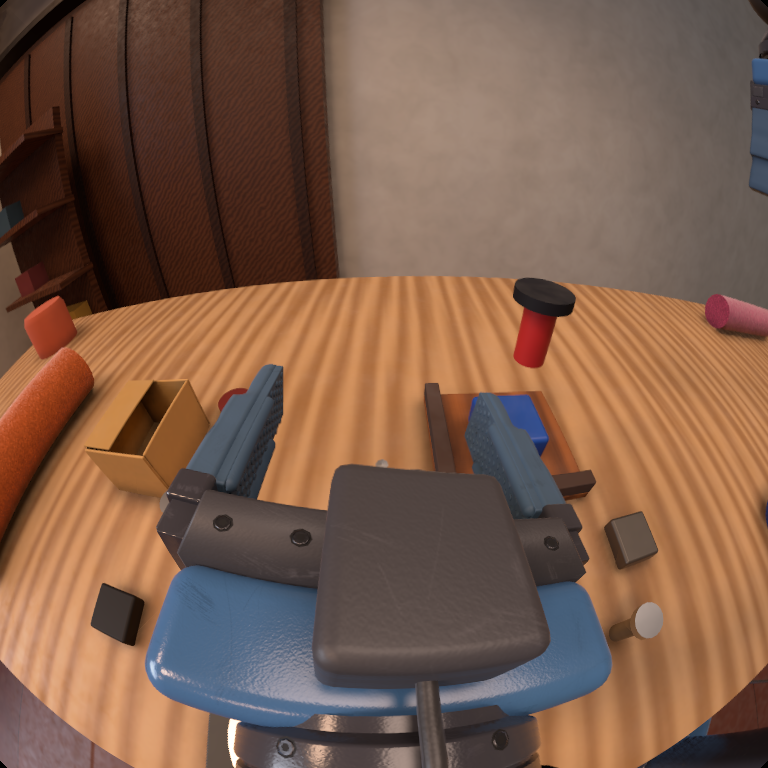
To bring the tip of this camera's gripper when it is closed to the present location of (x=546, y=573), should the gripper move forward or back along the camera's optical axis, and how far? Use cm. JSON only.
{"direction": "back", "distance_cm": 9.8}

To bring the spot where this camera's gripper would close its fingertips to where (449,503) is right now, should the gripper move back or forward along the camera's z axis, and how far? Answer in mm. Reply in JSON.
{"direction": "back", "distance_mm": 108}

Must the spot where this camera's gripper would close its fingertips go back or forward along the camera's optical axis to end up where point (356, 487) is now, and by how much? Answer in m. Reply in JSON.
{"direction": "back", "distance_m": 0.108}

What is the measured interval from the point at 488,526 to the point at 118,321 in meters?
1.165

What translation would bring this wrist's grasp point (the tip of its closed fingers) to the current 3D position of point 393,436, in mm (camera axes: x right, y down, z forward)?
(15, 60, 269)

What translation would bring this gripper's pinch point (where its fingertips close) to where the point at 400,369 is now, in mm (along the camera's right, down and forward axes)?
(29, -33, 380)

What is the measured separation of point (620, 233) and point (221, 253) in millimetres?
3320

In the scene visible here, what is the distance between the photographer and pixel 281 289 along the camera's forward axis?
0.831m

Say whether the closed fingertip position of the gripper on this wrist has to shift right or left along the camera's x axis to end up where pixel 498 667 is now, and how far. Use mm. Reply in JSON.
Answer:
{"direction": "right", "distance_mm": 17}

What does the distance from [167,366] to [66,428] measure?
0.892 feet

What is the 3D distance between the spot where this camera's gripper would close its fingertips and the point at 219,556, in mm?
112

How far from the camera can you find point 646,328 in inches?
25.99

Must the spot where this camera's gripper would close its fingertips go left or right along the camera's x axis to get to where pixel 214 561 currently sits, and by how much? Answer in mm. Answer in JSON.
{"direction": "left", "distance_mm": 32}

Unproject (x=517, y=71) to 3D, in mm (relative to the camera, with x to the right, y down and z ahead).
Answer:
(931, -2180, 1366)

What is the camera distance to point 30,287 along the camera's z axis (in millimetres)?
1474

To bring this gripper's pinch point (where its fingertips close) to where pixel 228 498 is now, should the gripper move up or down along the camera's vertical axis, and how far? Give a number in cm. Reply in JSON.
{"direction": "down", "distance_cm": 1.7}

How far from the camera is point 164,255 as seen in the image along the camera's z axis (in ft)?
6.829

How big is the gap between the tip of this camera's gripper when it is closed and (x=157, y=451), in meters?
0.314

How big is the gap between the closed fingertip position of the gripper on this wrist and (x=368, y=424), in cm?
29.1

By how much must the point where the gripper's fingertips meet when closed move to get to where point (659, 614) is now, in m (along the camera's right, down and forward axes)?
(0.250, 0.198, 0.004)
